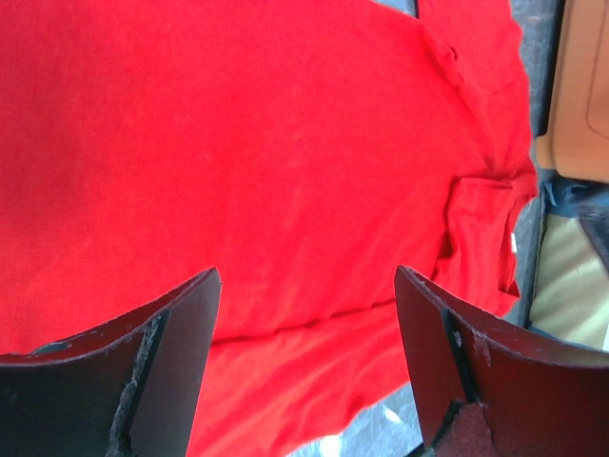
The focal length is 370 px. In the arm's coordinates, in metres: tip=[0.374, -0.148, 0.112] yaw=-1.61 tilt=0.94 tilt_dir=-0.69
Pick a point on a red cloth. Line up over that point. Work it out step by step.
Red cloth: at (303, 148)
Where the gripper would land: (200, 238)
Error right in the picture ≈ 0.077 m
Error up in the picture ≈ 0.055 m
Picture right, in the arm's axes = (cos(yaw), sin(yaw)) = (cos(-1.61), sin(-1.61)) = (-0.039, -0.999)
Picture up, in the arm's axes = (-sin(yaw), cos(yaw)) = (0.999, -0.039)
Move = error right * picture right + error up * picture up = 0.077 * (-0.039, -0.999) + 0.055 * (0.999, -0.039) = (0.052, -0.079) m
Goal = tip + move = (0.374, -0.148) + (0.052, -0.079) = (0.426, -0.227) m
Length of the move = sqrt(0.052^2 + (-0.079)^2) = 0.095 m
Lined up to begin with (within 0.02 m)? 0.095 >= 0.02, so no
